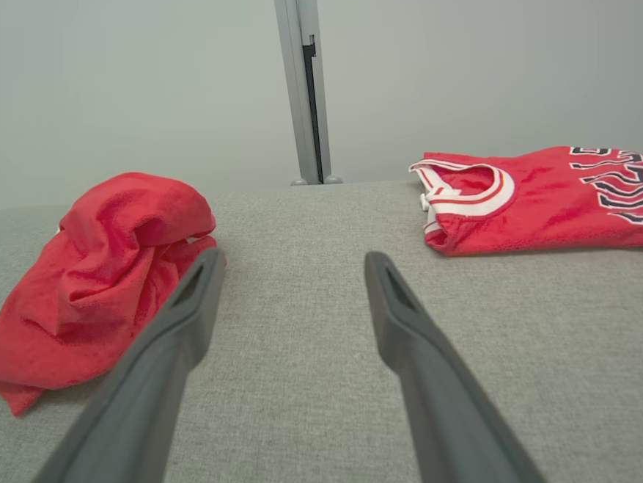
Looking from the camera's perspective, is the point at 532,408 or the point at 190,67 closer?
the point at 532,408

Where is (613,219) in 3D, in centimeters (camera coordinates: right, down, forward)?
(21.5, -1.6, 27.2)

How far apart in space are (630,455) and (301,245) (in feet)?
0.773

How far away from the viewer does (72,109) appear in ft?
2.268

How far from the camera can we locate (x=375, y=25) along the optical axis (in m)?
0.567

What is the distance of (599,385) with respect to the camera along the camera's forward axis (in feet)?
0.627

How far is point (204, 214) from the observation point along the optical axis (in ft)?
0.765

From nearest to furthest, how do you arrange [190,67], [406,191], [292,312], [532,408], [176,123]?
1. [532,408]
2. [292,312]
3. [406,191]
4. [190,67]
5. [176,123]

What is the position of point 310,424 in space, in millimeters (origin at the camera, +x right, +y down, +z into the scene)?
(-6, 95, 184)

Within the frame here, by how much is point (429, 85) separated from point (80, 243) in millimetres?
588

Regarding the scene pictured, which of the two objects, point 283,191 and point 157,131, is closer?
point 283,191

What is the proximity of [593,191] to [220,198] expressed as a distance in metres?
0.367

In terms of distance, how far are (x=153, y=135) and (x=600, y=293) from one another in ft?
2.453

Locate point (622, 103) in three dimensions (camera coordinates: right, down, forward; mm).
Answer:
(489, -225, 593)

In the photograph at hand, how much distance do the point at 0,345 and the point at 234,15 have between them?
58.1 centimetres

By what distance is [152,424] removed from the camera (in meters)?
0.059

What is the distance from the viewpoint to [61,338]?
7.38 inches

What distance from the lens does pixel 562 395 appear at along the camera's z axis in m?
0.188

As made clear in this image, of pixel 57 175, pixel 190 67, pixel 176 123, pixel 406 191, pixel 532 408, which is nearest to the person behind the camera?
pixel 532 408

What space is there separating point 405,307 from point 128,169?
2.708 feet

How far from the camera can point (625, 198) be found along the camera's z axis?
0.292 meters

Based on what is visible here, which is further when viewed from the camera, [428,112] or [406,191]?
[428,112]

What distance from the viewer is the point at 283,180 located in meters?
0.734
